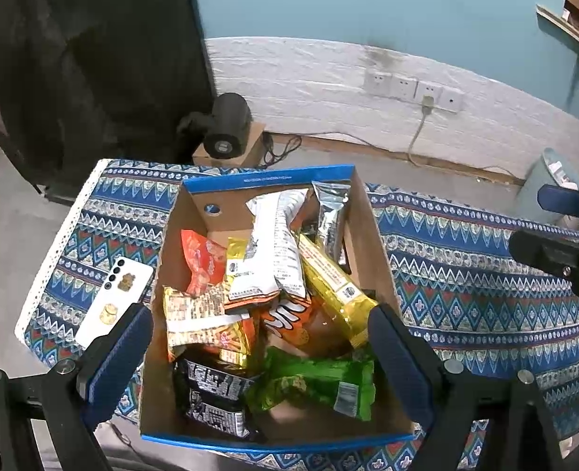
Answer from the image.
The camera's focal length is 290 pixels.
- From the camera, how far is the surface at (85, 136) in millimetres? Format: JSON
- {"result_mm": 481}
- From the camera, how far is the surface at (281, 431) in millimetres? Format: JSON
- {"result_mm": 274}
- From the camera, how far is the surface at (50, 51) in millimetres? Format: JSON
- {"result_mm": 293}
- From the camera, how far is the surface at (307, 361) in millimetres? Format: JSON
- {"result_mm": 267}
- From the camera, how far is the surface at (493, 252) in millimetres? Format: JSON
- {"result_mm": 405}
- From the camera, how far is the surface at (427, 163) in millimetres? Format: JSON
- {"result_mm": 998}
